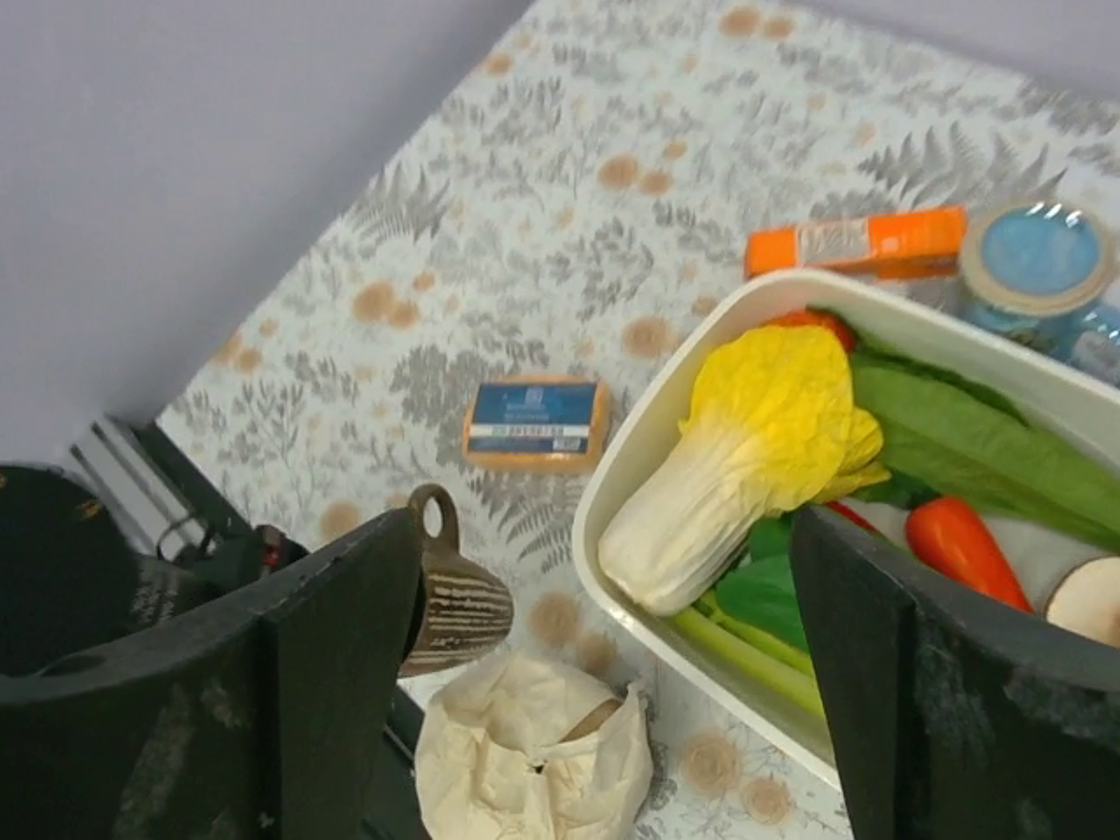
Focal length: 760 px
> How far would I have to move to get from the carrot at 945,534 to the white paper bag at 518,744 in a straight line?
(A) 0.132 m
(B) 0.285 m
B
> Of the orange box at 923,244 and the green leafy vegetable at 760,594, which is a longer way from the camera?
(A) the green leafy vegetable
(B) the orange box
B
